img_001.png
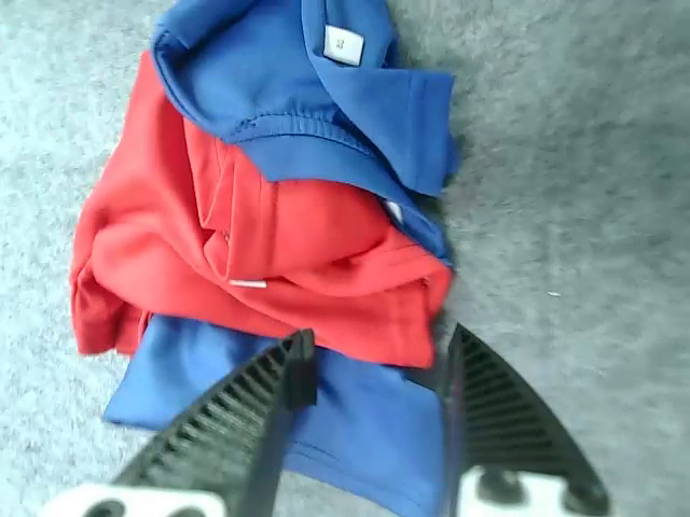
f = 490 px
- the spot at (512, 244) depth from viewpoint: 22.5 centimetres
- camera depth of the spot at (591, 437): 21.7 centimetres
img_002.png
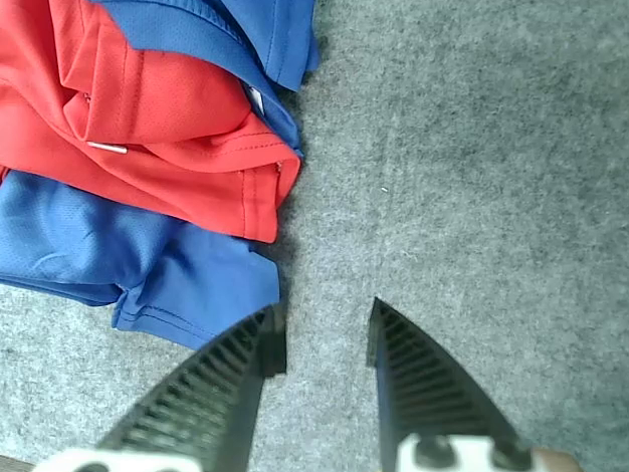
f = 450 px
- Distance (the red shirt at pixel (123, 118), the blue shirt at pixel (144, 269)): 7.9 centimetres
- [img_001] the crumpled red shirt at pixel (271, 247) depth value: 19.9 centimetres
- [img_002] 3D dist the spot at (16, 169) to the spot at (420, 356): 19.1 centimetres
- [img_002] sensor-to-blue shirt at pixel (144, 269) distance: 23.3 centimetres
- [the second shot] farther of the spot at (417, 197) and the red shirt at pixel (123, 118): the spot at (417, 197)
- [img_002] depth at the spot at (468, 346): 24.6 centimetres
